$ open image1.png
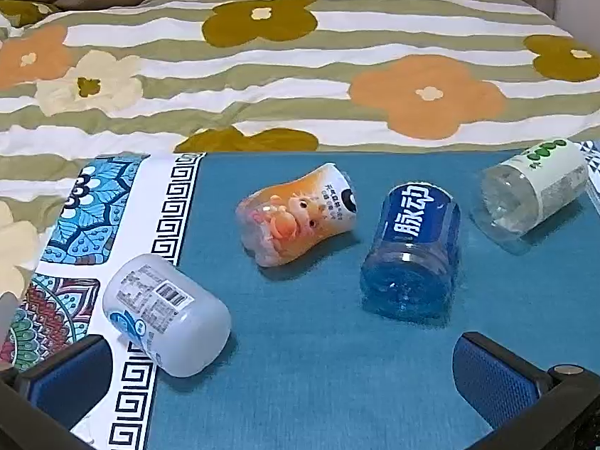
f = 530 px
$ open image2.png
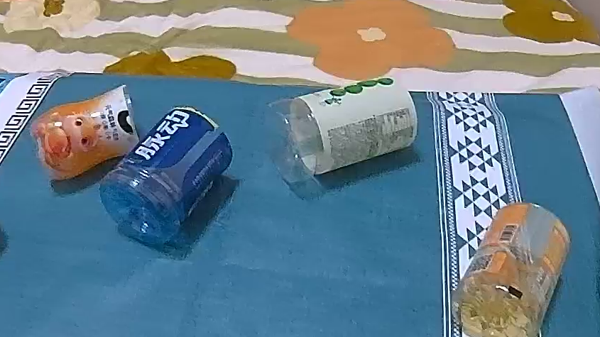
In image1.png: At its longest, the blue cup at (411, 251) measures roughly 10.5cm.
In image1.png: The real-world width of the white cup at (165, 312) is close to 5.7cm.
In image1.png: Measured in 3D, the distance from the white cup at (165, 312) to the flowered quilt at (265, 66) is 78.8cm.
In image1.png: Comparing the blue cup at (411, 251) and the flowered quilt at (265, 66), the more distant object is the flowered quilt.
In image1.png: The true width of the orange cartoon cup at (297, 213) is 5.5cm.
